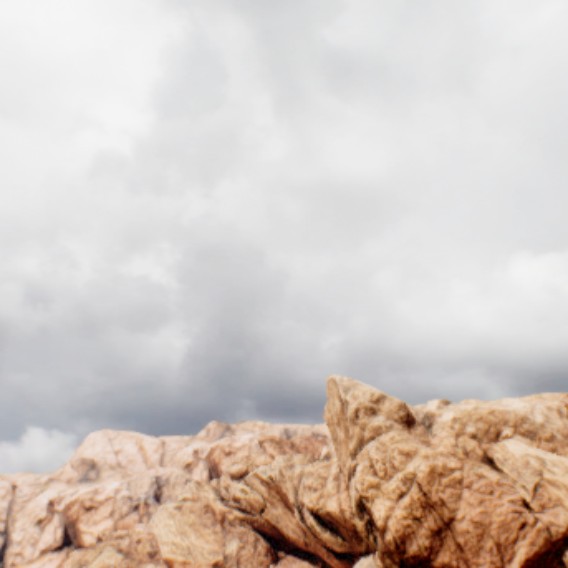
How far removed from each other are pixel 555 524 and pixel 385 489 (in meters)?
19.7

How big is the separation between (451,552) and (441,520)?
3326mm

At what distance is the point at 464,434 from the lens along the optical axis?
79.6 m

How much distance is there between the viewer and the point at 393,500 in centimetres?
6862

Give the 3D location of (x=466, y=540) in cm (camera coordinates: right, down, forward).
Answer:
(2071, 2903, 6516)

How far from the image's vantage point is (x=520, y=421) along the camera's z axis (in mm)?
80914

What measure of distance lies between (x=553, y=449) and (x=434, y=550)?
85.5 feet

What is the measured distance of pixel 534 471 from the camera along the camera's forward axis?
73.3 m

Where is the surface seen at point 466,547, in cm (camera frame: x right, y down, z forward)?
(2064, 2969, 6505)

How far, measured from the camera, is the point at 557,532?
217 feet

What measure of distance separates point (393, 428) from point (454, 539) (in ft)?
52.5

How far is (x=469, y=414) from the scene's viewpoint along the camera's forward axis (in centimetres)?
8055

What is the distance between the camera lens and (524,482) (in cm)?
7109

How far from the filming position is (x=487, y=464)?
74.3 meters

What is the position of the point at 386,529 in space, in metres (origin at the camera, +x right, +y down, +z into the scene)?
(12.05, 28.80, 67.28)

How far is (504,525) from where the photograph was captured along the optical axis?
2559 inches
